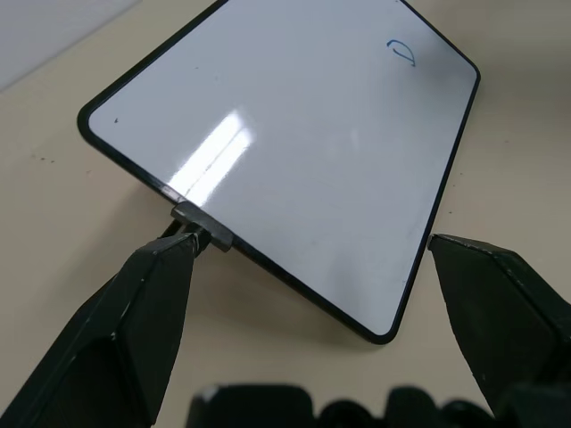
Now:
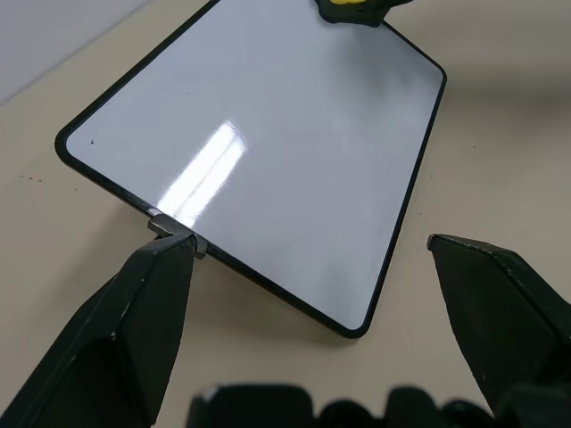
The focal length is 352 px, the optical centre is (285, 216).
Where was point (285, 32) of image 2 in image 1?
[319, 17]
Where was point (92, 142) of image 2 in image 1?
[116, 120]
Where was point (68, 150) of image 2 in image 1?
[90, 127]
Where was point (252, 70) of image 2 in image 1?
[283, 55]
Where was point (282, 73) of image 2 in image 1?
[314, 60]
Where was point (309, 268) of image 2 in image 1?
[336, 267]
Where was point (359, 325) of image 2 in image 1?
[387, 331]
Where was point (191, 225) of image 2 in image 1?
[213, 214]
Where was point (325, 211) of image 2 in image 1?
[354, 208]
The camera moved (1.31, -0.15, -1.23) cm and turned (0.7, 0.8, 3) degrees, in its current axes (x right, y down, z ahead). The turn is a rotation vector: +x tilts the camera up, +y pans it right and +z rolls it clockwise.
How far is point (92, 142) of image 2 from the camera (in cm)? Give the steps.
Same point in image 1: (116, 120)
Lens distortion: small
With the camera's turn undone = (116, 120) rotated by (-0.7, -0.8, -3) degrees = (106, 133)
Disparity in x = 106 − 92 = 14 px
Pixels from centre = 106 − 285 = -179 px
Depth = (focal length × move right − pixels from centre × move ahead) ÷ disparity = (352 × 1.31 − (-179) × (-1.23)) ÷ 14 = (461.12 − 220.17) ÷ 14 = 240.95 ÷ 14 = 17.2 cm
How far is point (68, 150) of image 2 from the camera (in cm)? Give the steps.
Same point in image 1: (90, 127)
Lens distortion: small
With the camera's turn undone = (90, 127) rotated by (-0.7, -0.8, -3) degrees = (80, 141)
Disparity in x = 80 − 68 = 12 px
Pixels from centre = 80 − 285 = -205 px
Depth = (focal length × move right − pixels from centre × move ahead) ÷ disparity = (352 × 1.31 − (-205) × (-1.23)) ÷ 12 = (461.12 − 252.15) ÷ 12 = 208.97 ÷ 12 = 17.4 cm
